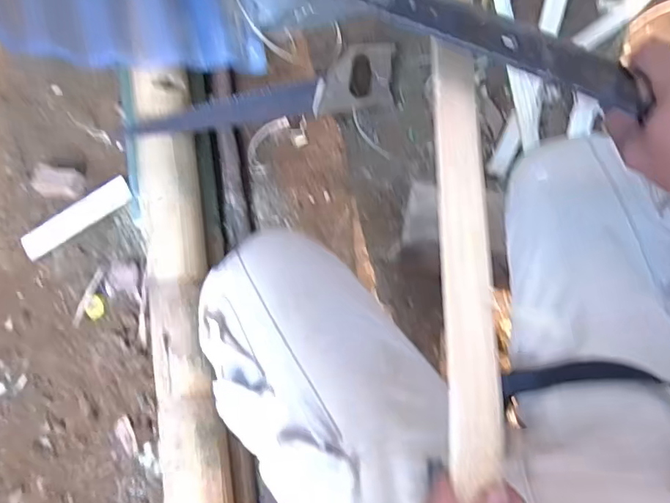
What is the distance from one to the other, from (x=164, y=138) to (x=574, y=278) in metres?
0.536

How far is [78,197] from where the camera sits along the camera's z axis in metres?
0.743

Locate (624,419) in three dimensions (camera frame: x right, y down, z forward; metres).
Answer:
(0.222, 0.128, 0.387)

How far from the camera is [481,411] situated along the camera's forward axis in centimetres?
27.9

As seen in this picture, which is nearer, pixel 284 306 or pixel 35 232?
pixel 284 306

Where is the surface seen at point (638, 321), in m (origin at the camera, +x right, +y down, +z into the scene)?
(0.237, 0.055, 0.395)

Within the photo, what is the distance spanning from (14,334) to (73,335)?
9.7 cm

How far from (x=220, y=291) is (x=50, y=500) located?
45.0 centimetres

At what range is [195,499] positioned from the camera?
0.622m

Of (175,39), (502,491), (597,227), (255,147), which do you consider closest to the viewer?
(502,491)

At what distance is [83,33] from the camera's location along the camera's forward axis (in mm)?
644

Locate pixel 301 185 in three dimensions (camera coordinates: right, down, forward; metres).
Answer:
(-0.053, -0.104, 0.801)

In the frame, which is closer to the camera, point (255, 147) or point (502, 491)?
point (502, 491)

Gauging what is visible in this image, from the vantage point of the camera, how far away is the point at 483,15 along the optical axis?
325 mm

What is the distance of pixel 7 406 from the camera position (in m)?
0.726

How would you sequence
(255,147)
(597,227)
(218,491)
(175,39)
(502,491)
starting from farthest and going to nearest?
1. (255,147)
2. (175,39)
3. (218,491)
4. (597,227)
5. (502,491)

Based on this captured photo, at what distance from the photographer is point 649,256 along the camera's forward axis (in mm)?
414

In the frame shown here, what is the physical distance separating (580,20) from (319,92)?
1.282 ft

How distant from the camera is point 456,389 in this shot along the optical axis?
0.281 meters

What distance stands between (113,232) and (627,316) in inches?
25.08

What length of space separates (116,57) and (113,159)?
0.149 m

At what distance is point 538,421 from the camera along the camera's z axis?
0.436 m

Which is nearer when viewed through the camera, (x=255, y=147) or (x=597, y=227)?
(x=597, y=227)
